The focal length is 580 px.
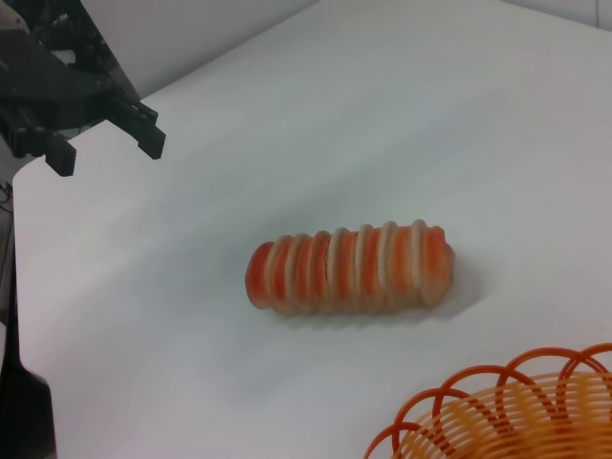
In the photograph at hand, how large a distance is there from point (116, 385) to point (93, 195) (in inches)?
11.75

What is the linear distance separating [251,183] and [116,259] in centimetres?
14.6

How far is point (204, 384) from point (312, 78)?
15.90 inches

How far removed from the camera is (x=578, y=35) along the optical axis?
53.8cm

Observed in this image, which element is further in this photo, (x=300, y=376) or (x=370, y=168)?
(x=370, y=168)

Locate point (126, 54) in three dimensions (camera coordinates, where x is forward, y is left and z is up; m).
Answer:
(0.790, 0.251, 0.239)

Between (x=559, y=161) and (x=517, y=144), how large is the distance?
40mm

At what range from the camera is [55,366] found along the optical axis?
1.534 ft

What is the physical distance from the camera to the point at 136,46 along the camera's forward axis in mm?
790

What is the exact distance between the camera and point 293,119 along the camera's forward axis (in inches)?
24.52

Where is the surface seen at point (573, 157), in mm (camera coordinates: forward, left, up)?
(426, -190, 54)

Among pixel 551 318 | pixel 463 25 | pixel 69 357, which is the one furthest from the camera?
pixel 463 25

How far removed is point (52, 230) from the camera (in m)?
0.634

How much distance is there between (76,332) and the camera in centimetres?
49.0

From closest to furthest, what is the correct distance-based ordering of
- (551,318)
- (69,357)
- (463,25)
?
(551,318) → (69,357) → (463,25)

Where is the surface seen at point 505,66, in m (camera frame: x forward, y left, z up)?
(0.545, -0.180, 0.153)

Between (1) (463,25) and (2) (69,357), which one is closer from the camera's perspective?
(2) (69,357)

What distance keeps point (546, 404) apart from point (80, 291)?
0.408 m

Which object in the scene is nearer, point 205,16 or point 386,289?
point 386,289

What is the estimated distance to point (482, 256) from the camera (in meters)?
0.389

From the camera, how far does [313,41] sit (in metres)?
0.753

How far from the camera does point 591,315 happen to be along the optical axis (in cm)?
33.0

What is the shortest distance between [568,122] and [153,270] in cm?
36.6
